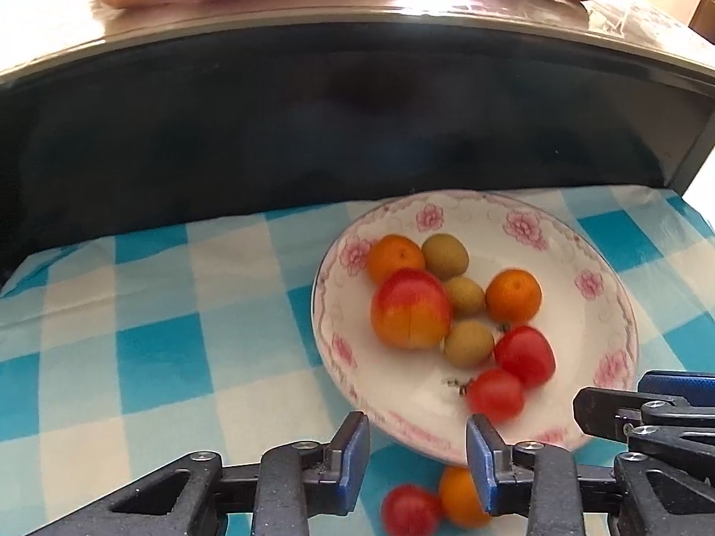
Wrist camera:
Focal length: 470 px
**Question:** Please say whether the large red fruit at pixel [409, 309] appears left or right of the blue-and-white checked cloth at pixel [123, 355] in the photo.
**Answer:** Right

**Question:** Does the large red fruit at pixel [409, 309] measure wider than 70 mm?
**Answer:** No

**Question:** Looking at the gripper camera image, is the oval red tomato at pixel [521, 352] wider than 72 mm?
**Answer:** No

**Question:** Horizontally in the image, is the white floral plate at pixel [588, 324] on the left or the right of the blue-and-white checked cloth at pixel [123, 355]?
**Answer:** Right

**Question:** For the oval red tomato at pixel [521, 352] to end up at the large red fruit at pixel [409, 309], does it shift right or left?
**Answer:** Left

